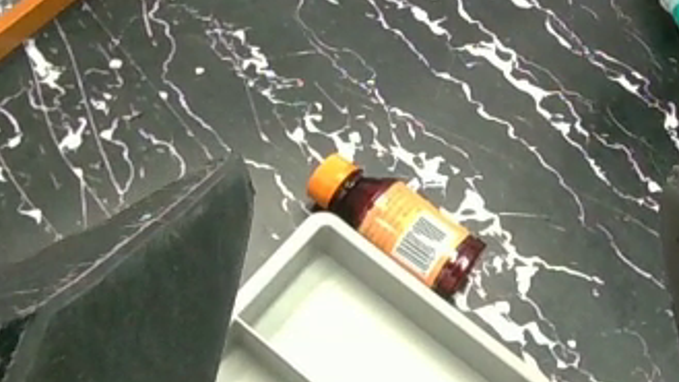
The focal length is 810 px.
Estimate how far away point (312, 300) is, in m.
0.43
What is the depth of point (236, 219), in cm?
14.4
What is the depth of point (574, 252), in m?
0.48
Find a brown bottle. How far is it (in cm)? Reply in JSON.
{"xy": [395, 217], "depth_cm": 42.1}
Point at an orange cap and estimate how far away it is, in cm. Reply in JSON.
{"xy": [335, 170], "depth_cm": 43.6}
